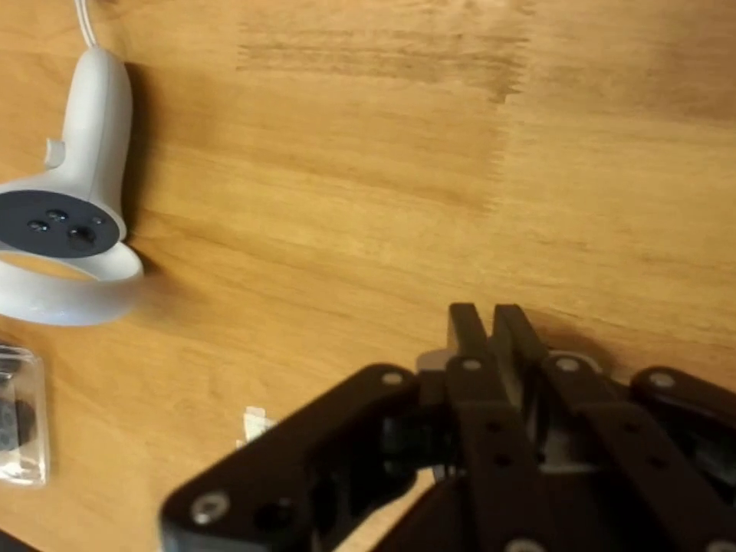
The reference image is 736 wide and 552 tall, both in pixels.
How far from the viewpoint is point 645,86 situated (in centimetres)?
21.1

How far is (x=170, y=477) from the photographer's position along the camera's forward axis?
371 mm

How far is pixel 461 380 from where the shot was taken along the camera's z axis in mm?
121

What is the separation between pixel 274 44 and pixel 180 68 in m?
0.059

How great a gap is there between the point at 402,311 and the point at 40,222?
0.659 feet

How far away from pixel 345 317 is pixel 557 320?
0.105m

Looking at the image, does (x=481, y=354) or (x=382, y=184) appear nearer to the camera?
(x=481, y=354)

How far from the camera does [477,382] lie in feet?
0.393

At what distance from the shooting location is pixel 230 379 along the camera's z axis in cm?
33.1

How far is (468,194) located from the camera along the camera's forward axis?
249 millimetres

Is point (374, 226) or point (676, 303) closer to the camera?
point (676, 303)

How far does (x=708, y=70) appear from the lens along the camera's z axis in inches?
7.94

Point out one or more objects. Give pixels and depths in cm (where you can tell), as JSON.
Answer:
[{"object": "clear plastic box", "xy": [36, 438]}, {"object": "table", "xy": [346, 192], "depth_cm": 27.3}, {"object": "white controller", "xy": [58, 206], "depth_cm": 30.1}]

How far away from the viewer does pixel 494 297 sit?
25.5 centimetres

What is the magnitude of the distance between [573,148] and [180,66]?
20.2cm

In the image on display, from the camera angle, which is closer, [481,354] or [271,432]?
[271,432]

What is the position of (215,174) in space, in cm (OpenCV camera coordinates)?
(-8.1, -5.4, 30.2)

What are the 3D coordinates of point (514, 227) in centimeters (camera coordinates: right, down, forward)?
(6.4, -2.1, 24.4)
